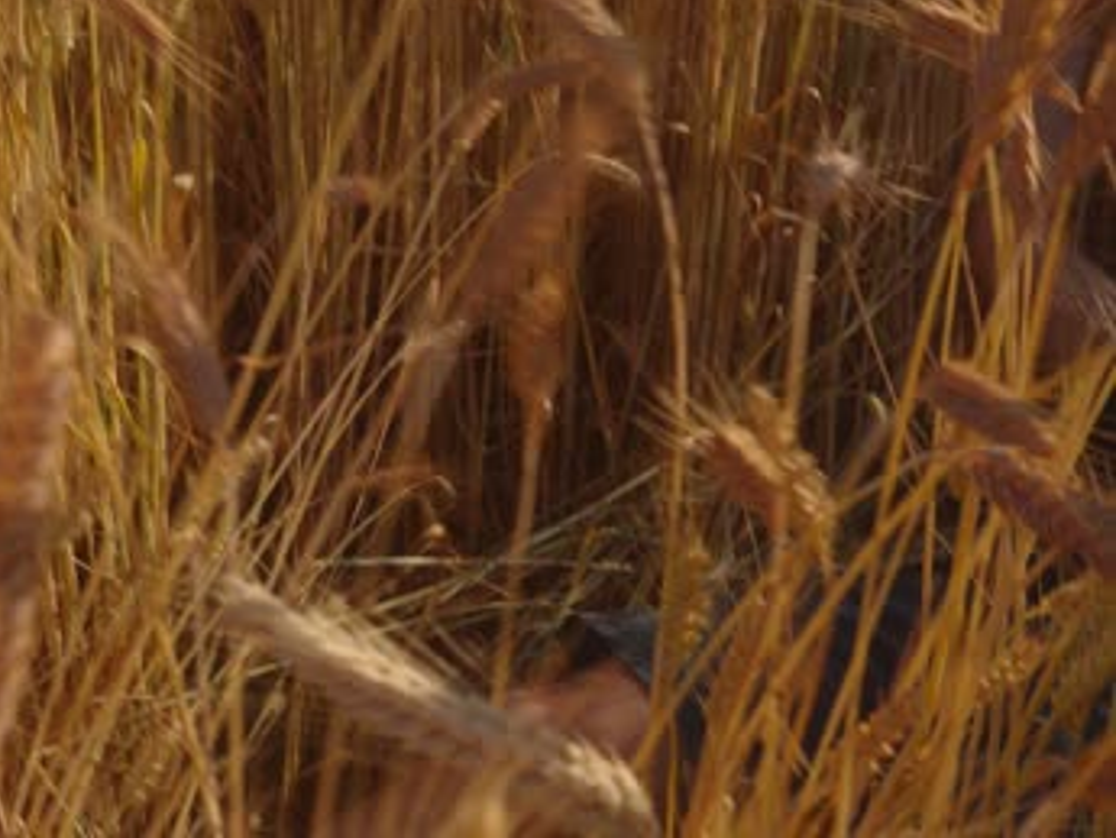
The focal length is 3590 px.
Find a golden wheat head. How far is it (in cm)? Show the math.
Position in the image: (988, 409)
Edges: (933, 376), (1056, 448)
Apparent span = √((1056 - 933)² + (448 - 376)²) = 143 px
Physical span ≈ 5.0 cm
Distance from the camera = focal length · physical span / apparent span = 3590 · 5.0 / 143 = 125.5 cm
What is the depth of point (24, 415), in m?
1.03
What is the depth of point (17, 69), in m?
1.60
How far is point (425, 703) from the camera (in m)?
1.11
